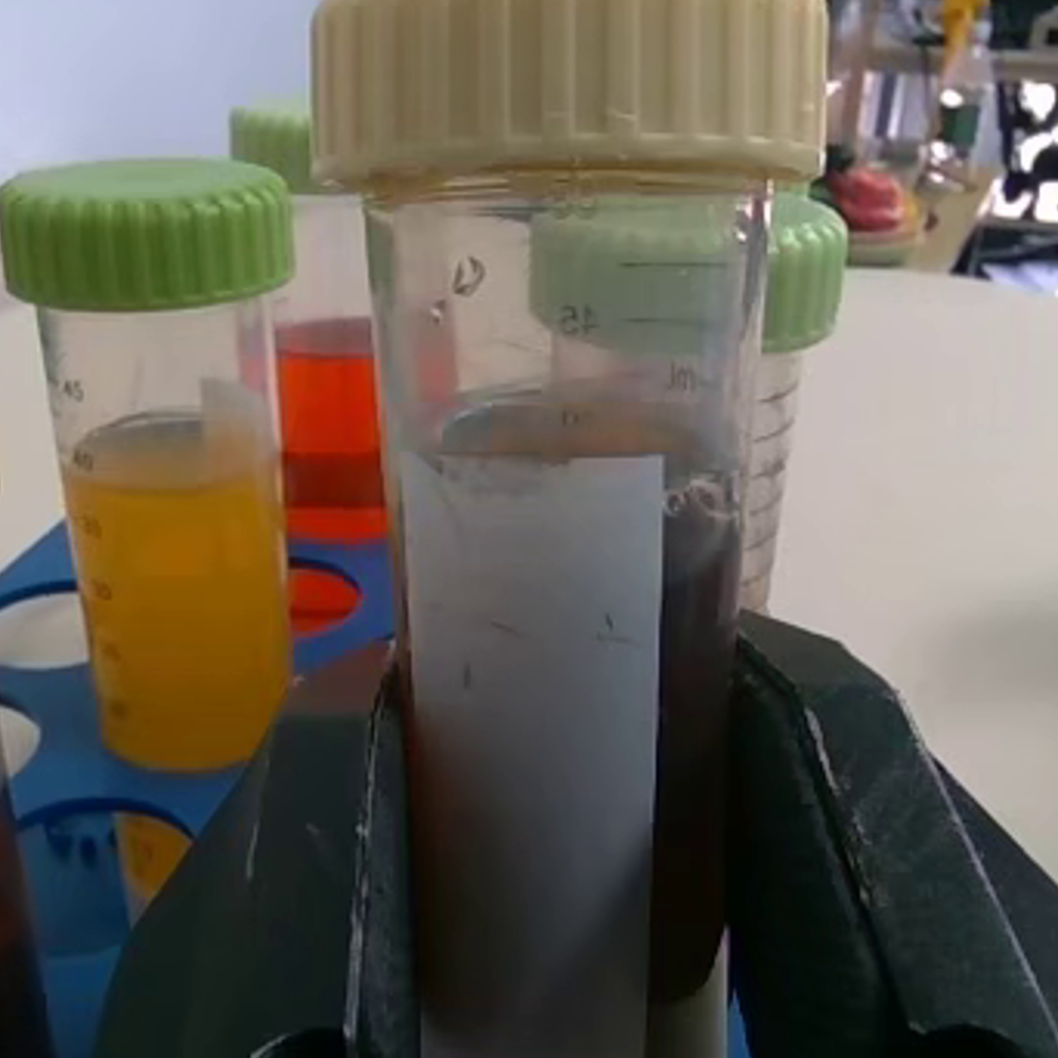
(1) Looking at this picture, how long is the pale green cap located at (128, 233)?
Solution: The longest measurement of the pale green cap located at (128, 233) is around 0.03 m.
